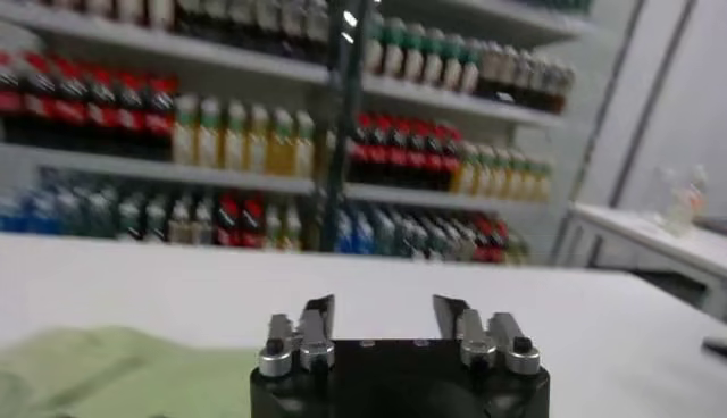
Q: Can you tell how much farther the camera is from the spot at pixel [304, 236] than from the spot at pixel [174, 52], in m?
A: I'd say 0.31 m.
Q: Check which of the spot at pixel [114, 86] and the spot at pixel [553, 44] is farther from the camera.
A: The spot at pixel [553, 44].
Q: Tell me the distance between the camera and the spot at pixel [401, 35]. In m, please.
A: 1.25 m.
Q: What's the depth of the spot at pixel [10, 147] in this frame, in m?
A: The camera is 0.99 m from the spot at pixel [10, 147].
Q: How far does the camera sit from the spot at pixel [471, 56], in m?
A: About 1.33 m.
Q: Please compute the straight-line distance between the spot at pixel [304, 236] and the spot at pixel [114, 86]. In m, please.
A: Around 0.72 m, point to point.
